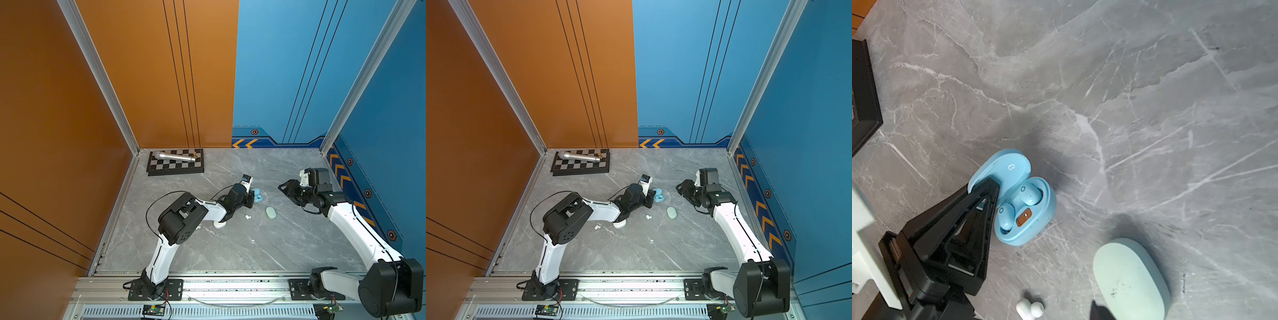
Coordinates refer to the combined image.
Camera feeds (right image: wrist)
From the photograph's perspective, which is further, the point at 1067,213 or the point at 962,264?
the point at 1067,213

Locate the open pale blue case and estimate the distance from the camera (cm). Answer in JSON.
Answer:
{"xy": [1014, 237], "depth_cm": 23.5}

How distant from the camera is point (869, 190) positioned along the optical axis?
0.471 meters

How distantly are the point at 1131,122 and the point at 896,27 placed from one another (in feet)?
1.276

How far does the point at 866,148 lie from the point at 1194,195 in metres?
0.504

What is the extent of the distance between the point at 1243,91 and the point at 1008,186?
0.177 m

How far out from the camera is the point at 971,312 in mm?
222

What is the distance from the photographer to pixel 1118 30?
25.0 cm

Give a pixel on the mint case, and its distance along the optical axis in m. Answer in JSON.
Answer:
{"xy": [1129, 284], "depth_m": 0.220}

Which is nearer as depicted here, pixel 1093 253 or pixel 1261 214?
pixel 1261 214

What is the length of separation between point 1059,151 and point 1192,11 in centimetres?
14.0

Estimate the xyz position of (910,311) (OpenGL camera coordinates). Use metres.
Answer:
(-0.110, -0.100, -0.198)

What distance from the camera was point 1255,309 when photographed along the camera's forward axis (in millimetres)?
211

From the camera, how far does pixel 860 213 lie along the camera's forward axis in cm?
17.2

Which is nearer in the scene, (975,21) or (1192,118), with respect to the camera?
(1192,118)

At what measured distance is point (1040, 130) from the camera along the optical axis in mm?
289

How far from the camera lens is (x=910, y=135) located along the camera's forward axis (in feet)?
1.322

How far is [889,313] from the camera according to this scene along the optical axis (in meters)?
0.205

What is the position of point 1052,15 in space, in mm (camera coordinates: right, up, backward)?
(-14, 126, -281)
